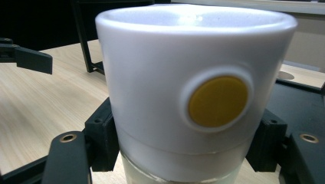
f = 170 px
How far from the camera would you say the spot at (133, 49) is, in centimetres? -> It's 4.0 cm away.
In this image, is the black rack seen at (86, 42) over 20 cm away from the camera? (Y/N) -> Y
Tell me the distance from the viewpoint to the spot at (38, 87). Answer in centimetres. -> Estimated at 29.3 cm.
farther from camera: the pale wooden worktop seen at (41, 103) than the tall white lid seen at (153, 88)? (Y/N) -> Y
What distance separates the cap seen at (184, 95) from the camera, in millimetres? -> I'd say 42 mm.
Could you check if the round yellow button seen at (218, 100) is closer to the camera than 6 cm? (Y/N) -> Y
